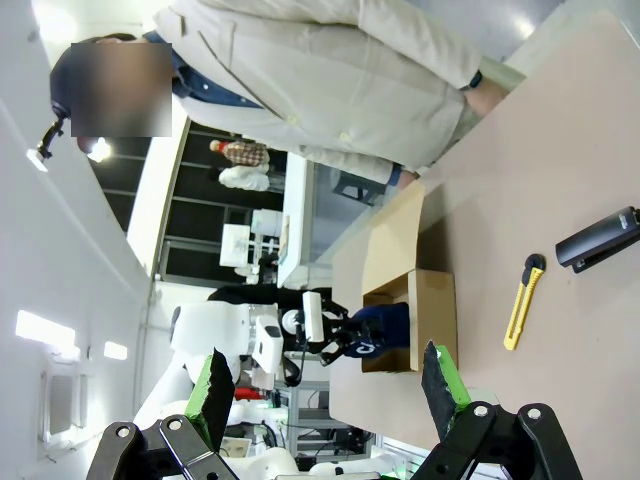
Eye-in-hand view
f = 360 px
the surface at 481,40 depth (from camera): 1.73m
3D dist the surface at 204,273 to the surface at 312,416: 4.14m
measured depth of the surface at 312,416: 2.54m
